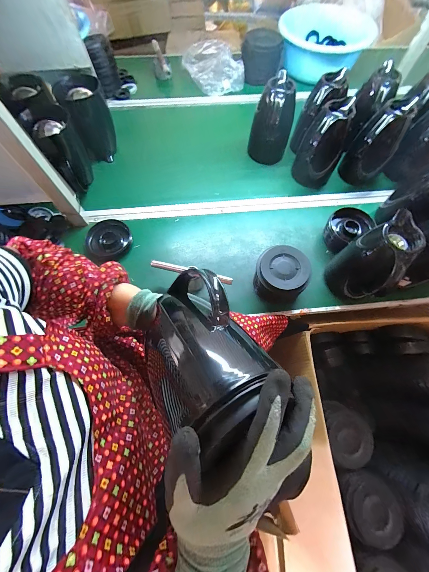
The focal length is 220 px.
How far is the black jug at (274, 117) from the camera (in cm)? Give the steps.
Edge pixels: (285, 70), (259, 163)
True size ≈ 30.7 cm
Size in pixels = sqrt((285 - 259)^2 + (163 - 70)^2) = 97 px
Distance = focal length * true size / size in pixels = 220 * 30.7 / 97 = 69.6 cm
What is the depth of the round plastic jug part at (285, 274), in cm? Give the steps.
Edge pixels: (282, 245), (282, 304)
True size ≈ 15.0 cm
Size in pixels = 304 - 245 = 59 px
Distance = focal length * true size / size in pixels = 220 * 15.0 / 59 = 55.9 cm
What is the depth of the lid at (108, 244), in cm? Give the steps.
Edge pixels: (84, 241), (132, 241)
True size ≈ 13.5 cm
Size in pixels = 132 - 84 = 48 px
Distance = focal length * true size / size in pixels = 220 * 13.5 / 48 = 61.9 cm
